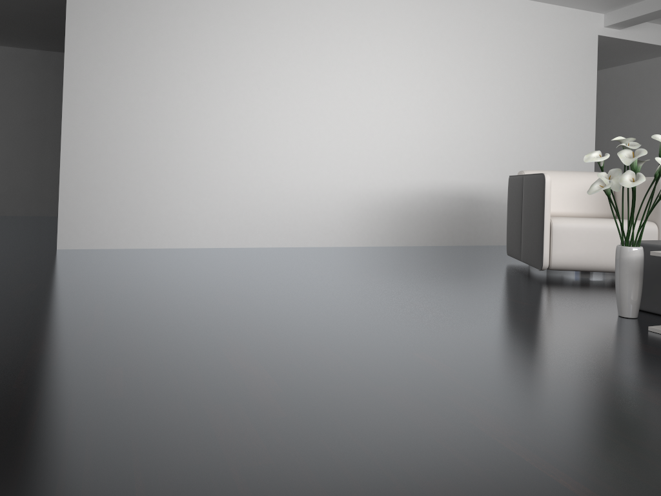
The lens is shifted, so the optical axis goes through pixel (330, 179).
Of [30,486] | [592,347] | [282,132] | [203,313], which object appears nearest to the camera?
[30,486]

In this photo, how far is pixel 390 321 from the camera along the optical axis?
226 centimetres

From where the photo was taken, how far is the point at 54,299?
2481 mm

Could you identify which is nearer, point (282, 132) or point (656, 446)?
point (656, 446)

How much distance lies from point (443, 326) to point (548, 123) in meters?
4.26

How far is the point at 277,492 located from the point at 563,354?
1250 mm

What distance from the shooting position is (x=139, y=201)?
174 inches

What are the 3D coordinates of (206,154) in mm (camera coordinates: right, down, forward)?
(-1004, -204, 4615)

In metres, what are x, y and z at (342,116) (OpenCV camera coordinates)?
(0.11, -0.56, 5.05)

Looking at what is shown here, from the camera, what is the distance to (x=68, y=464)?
1.05m

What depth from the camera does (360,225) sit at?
511cm

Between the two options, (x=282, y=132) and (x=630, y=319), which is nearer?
(x=630, y=319)

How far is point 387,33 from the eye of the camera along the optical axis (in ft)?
17.1

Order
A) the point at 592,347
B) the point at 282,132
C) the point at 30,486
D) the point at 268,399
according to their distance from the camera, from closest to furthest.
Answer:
the point at 30,486
the point at 268,399
the point at 592,347
the point at 282,132

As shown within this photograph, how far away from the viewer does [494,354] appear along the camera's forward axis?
72.9 inches

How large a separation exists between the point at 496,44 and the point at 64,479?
5448mm

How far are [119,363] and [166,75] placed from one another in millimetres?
3233

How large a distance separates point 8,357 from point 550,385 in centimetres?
155

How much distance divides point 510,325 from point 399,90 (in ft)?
10.9

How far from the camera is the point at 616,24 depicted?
6074 millimetres

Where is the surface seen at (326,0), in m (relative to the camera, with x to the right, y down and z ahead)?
(-0.04, -1.58, 4.99)

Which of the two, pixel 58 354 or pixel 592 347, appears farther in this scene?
pixel 592 347

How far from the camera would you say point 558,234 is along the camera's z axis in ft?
11.5
